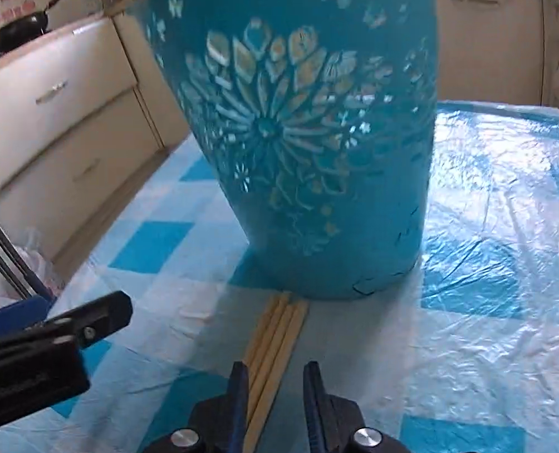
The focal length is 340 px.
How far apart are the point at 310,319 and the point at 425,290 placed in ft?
0.203

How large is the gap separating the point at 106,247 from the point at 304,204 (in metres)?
0.207

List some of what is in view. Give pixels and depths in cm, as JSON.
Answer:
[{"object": "blue basket", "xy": [310, 140], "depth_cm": 11.2}, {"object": "chopsticks", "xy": [271, 357], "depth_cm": 15.0}]

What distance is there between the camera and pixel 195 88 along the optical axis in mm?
111

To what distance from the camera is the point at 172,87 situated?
123mm

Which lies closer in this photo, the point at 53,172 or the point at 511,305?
the point at 511,305

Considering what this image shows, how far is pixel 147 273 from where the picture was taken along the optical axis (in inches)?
8.85

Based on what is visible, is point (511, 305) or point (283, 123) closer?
point (283, 123)

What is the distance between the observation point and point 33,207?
2.995 ft

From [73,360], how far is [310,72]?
11.6cm

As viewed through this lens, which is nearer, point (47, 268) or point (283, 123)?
point (283, 123)

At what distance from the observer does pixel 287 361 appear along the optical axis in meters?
0.148

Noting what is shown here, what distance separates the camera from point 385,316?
15.7cm

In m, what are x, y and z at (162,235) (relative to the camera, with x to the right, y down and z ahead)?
(-0.091, 0.005, 0.258)

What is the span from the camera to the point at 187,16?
0.088 m

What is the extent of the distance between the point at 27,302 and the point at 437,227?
0.890 ft

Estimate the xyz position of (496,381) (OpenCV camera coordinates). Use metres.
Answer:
(0.095, 0.062, 0.114)

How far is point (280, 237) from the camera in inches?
5.97
